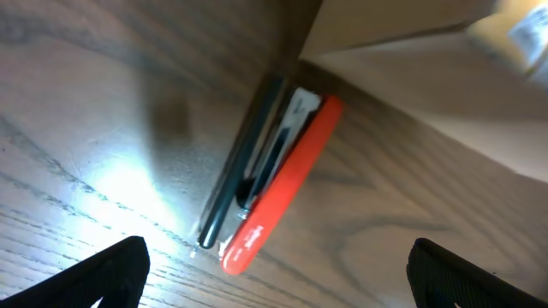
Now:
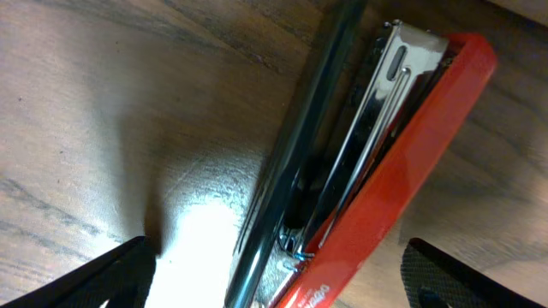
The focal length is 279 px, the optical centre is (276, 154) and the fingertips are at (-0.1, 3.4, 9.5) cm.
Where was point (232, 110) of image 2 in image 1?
[209, 123]
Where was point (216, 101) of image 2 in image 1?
[200, 117]
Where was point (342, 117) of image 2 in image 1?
[272, 133]
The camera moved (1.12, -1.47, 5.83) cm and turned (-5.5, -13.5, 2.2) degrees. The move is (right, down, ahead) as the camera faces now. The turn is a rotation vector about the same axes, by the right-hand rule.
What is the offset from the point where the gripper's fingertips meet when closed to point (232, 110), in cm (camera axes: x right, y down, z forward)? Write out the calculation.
Match in image 1: (209, 123)
Lens distortion: small
With the camera's turn undone = (209, 123) rotated by (5.5, 13.5, -2.2) degrees = (274, 98)
Parallax in x = 274 - 232 = 42 px
Pixels from centre = 274 - 276 = -2 px
Depth = (focal length * move right - pixels from centre * move ahead) / parallax = (279 * 1.12 - (-2) * 5.83) / 42 = (312.48 - (-11.66)) / 42 = 324.14 / 42 = 7.7 cm
Right of the camera = (x - centre x) * depth / focal length = (232 - 276) * 7.7 / 279 = -1.2 cm
Down from the camera = (y - centre y) * depth / focal length = (110 - 154) * 7.7 / 279 = -1.2 cm
From the fingertips = (right, down, depth) - fingertips = (-1.2, -1.2, 7.7) - (-0.1, 3.4, 9.5) = (-1.1, -4.6, -1.8) cm
If I closed now, would that point be between the fingertips? no
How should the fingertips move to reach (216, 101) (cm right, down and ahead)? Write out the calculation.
Match in image 1: (200, 117)
Lens distortion: small
With the camera's turn undone = (200, 117) rotated by (5.5, 13.5, -2.2) degrees = (265, 93)
Parallax in x = 265 - 216 = 49 px
Pixels from centre = 265 - 276 = -11 px
Depth = (focal length * move right - pixels from centre * move ahead) / parallax = (279 * 1.12 - (-11) * 5.83) / 49 = (312.48 - (-64.13)) / 49 = 376.61 / 49 = 7.7 cm
Right of the camera = (x - centre x) * depth / focal length = (216 - 276) * 7.7 / 279 = -1.7 cm
Down from the camera = (y - centre y) * depth / focal length = (101 - 154) * 7.7 / 279 = -1.5 cm
From the fingertips = (right, down, depth) - fingertips = (-1.7, -1.5, 7.7) - (-0.1, 3.4, 9.5) = (-1.6, -4.9, -1.8) cm
If I closed now, would that point be between the fingertips? no
